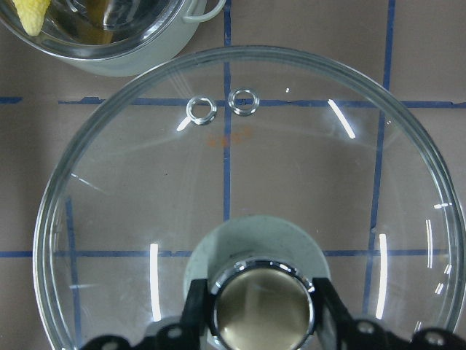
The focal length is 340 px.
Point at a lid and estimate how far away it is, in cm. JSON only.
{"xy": [226, 134], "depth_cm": 51.2}
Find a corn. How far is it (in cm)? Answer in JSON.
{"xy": [30, 11], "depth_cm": 34.7}
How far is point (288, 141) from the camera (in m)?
0.515
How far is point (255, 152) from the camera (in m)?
0.517
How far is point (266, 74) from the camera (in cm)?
49.6
